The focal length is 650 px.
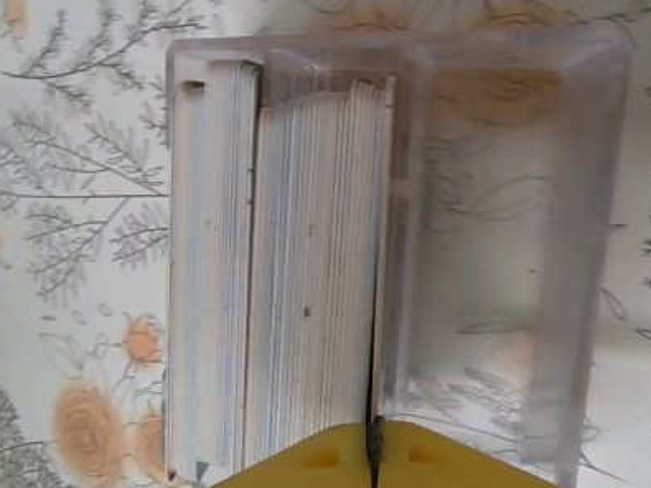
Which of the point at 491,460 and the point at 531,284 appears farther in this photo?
the point at 531,284

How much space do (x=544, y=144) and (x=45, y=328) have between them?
0.672ft

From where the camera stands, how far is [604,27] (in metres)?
0.135

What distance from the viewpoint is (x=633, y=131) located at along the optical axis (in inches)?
5.31

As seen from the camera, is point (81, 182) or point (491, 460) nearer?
point (491, 460)

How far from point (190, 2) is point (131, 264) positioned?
91 millimetres

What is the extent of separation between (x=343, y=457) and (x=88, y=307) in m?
0.187

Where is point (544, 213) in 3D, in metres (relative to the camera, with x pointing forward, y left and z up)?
(0.147, -0.051, 0.007)

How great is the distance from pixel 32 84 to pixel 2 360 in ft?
0.383

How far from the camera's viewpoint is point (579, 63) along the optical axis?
0.453 feet

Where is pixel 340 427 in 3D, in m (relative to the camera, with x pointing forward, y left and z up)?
(0.088, -0.002, -0.025)

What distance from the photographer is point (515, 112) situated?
146mm

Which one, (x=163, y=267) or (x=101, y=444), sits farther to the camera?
(x=101, y=444)

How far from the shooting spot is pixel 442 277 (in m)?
0.162

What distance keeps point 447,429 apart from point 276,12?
12.4cm

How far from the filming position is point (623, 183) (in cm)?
13.8

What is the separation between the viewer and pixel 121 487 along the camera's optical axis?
24.8 centimetres

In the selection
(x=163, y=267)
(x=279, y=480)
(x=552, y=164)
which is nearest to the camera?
(x=279, y=480)

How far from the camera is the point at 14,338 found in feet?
0.895

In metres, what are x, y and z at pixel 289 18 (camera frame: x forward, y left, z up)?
(0.179, 0.010, 0.063)

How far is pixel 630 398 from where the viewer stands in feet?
0.472

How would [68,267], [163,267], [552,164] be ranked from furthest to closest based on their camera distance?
[68,267] → [163,267] → [552,164]

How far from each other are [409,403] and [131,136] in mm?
127
